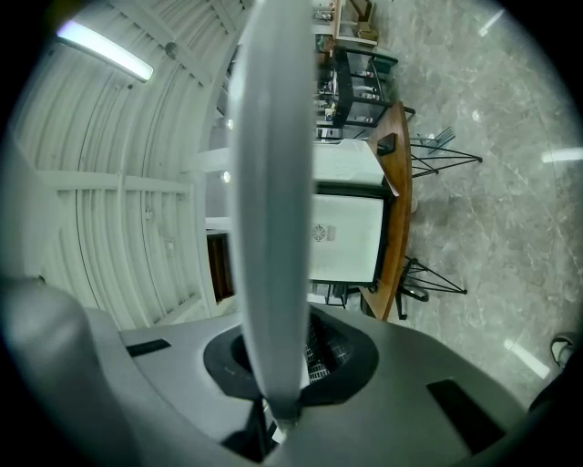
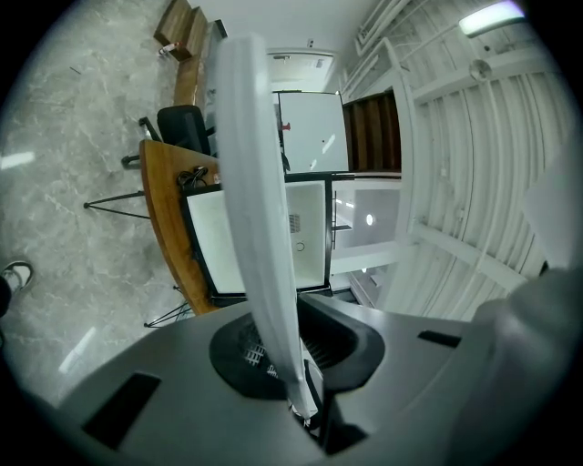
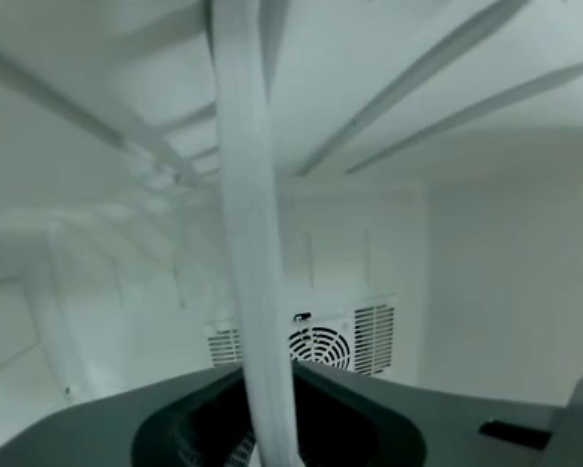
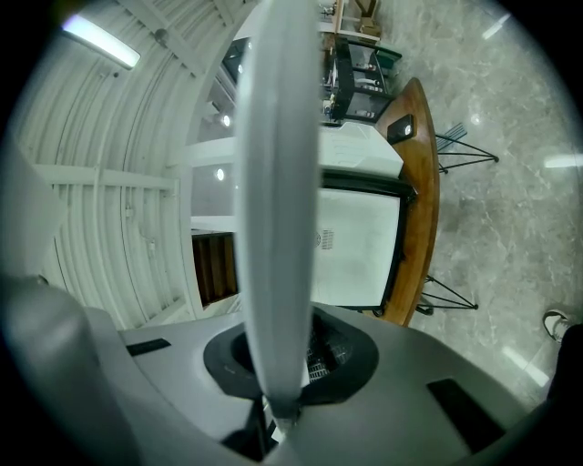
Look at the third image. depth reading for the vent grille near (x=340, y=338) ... 205 millimeters
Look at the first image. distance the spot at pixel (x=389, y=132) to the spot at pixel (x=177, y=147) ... 2243 millimeters
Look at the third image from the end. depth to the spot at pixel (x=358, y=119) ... 1661 millimeters
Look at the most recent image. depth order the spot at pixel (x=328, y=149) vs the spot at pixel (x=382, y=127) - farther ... the spot at pixel (x=382, y=127)
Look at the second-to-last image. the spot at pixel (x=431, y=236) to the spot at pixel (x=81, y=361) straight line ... 389 millimeters
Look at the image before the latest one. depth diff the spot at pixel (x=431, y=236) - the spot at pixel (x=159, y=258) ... 47 millimeters
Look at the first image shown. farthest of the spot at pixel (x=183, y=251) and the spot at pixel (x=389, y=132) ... the spot at pixel (x=183, y=251)
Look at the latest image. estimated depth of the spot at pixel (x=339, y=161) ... 347 millimeters
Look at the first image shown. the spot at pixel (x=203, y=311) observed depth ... 1765 millimeters
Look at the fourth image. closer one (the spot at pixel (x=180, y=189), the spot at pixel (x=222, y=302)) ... the spot at pixel (x=180, y=189)
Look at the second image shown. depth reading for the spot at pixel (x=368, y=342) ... 48 millimeters
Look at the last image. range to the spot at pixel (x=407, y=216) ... 366 millimeters
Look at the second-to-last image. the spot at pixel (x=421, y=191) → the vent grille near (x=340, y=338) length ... 171 millimeters
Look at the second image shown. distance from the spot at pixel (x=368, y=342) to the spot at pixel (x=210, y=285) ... 565 millimeters
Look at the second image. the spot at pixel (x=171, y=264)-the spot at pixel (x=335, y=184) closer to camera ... the spot at pixel (x=171, y=264)
